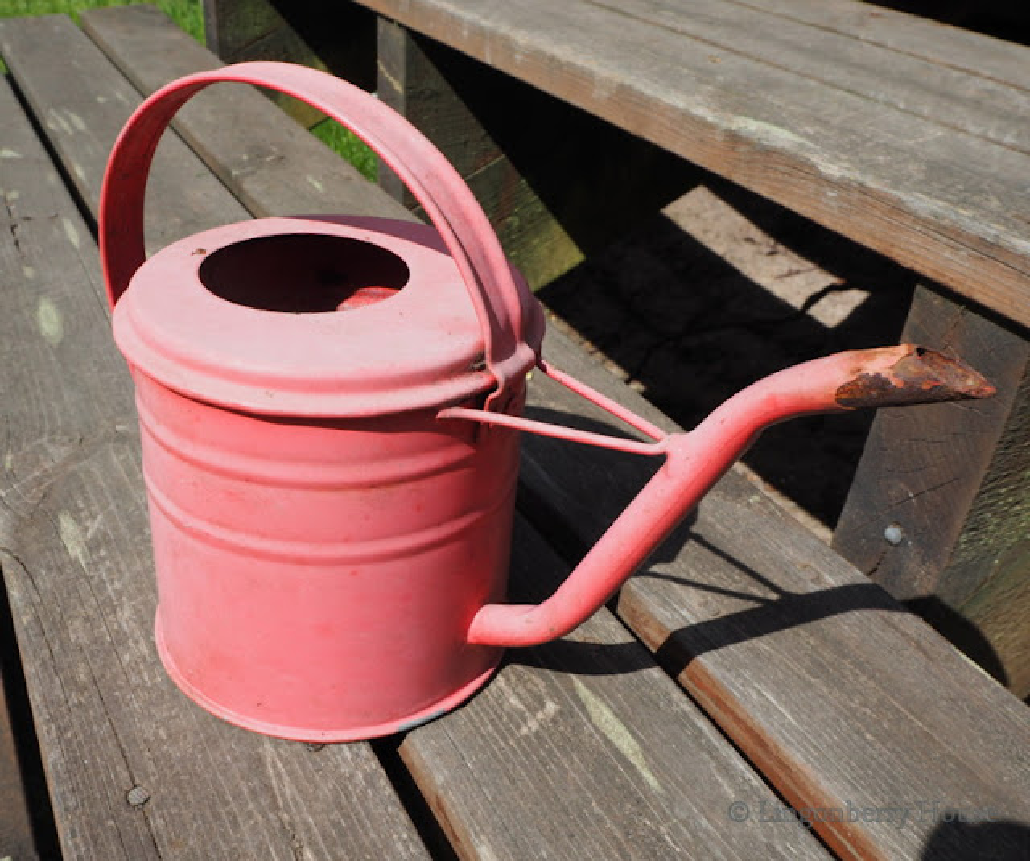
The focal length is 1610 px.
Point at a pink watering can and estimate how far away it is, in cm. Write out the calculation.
Location: (377, 436)
Opposite edges: (139, 385), (988, 391)
Span in pixels = sqrt((988 - 139)^2 + (391 - 385)^2) = 849 px
True span ≈ 34.3 cm
Distance from the camera = focal length * true span / span in pixels = 1610 * 34.3 / 849 = 65.0 cm
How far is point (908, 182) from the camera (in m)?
0.769
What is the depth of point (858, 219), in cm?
77.3
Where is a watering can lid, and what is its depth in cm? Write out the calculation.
Location: (314, 345)
Opposite edges: (115, 322), (539, 338)
Span in pixels = sqrt((539 - 115)^2 + (338 - 322)^2) = 424 px
True span ≈ 16.5 cm
Distance from the camera = focal length * true span / span in pixels = 1610 * 16.5 / 424 = 62.7 cm
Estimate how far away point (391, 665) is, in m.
0.691
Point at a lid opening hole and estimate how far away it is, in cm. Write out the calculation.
Location: (304, 274)
Opposite edges: (200, 272), (409, 274)
Span in pixels = sqrt((409 - 200)^2 + (274 - 272)^2) = 209 px
True span ≈ 10.0 cm
Distance from the camera = focal length * true span / span in pixels = 1610 * 10.0 / 209 = 77.0 cm
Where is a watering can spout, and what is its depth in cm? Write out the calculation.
Location: (715, 461)
Opposite edges: (469, 639), (927, 350)
Span in pixels = sqrt((927 - 469)^2 + (639 - 350)^2) = 542 px
True span ≈ 20.8 cm
Distance from the camera = focal length * true span / span in pixels = 1610 * 20.8 / 542 = 61.8 cm
